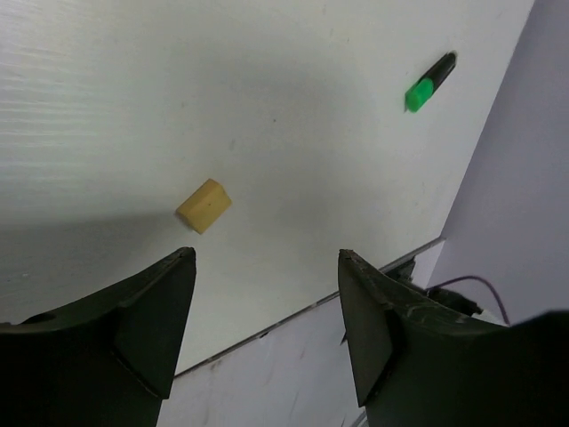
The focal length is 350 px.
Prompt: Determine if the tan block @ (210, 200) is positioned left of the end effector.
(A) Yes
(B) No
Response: (A)

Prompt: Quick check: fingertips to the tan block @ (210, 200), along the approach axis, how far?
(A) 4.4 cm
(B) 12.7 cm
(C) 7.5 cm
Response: (C)

